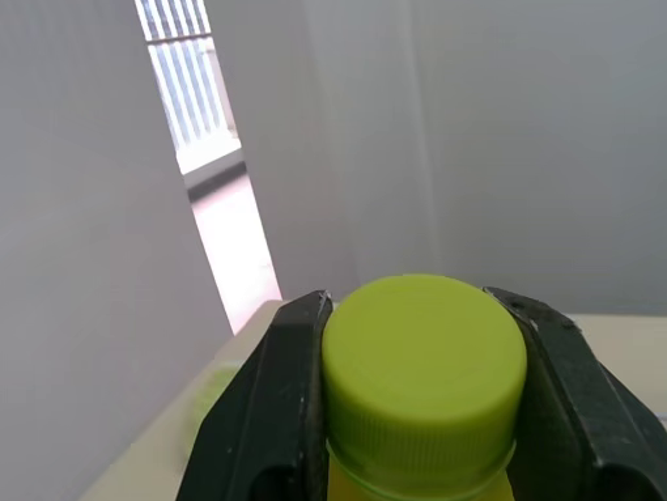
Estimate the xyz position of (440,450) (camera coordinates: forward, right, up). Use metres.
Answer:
(0.067, 0.014, -0.027)

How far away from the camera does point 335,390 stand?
0.072 m

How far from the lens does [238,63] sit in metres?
0.891

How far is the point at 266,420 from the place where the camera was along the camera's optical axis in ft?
0.202

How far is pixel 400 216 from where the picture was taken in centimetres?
93.2

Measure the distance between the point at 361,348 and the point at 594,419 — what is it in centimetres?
3.2

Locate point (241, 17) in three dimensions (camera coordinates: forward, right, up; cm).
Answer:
(84.9, -14.9, 37.9)

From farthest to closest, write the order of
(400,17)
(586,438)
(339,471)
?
(400,17) → (339,471) → (586,438)

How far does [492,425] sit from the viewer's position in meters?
0.068

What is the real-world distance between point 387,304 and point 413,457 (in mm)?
25

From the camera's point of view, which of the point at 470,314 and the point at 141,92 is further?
the point at 141,92

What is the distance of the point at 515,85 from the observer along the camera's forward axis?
31.69 inches

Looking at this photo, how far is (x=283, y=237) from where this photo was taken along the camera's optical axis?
1.033m

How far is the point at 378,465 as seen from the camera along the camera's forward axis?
0.071 meters

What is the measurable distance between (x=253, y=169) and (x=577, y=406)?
3.133ft

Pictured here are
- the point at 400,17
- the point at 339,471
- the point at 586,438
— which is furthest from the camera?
the point at 400,17

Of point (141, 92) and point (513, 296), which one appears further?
point (141, 92)

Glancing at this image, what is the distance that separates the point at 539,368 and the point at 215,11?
0.925 meters

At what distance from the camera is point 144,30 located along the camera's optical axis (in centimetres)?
88.9

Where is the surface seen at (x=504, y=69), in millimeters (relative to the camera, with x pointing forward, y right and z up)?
(804, 271, 287)

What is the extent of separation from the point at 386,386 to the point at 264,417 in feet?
0.057

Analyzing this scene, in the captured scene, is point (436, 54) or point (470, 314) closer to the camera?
point (470, 314)

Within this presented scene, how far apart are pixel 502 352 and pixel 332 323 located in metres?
0.026
